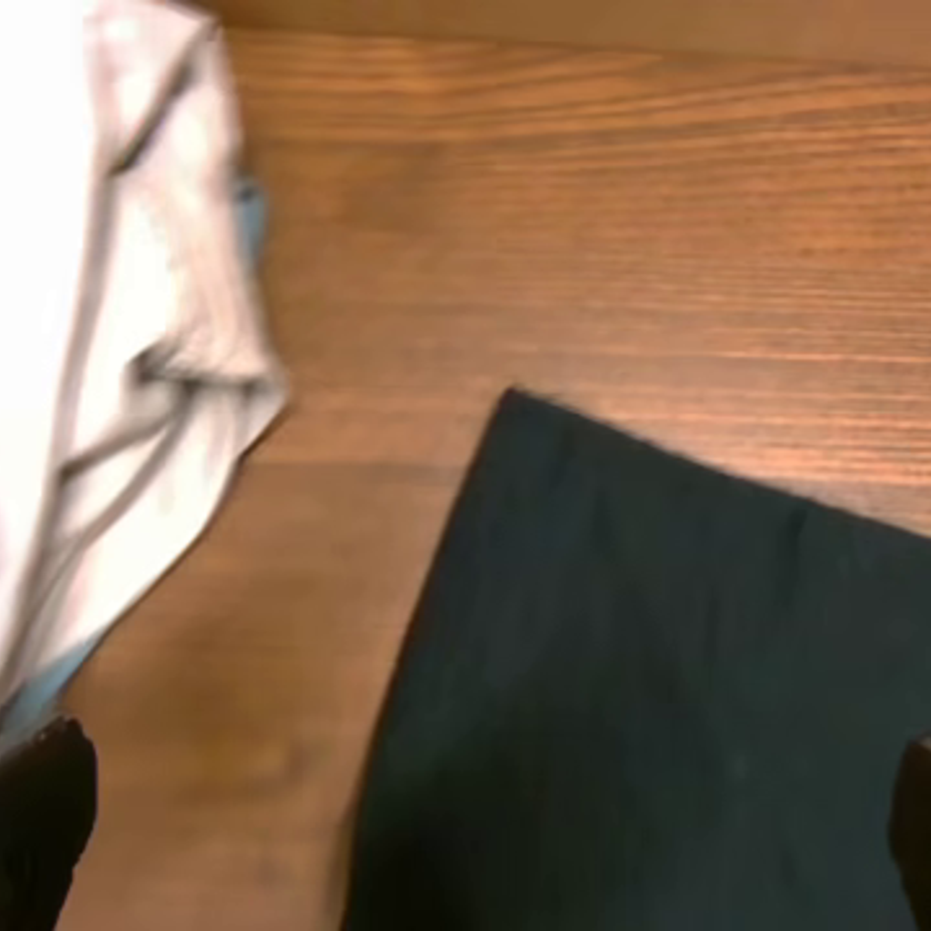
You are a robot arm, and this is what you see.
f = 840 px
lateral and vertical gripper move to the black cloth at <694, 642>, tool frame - right by 6.2 cm, down by 9.5 cm
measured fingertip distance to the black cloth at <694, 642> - 18.4 cm
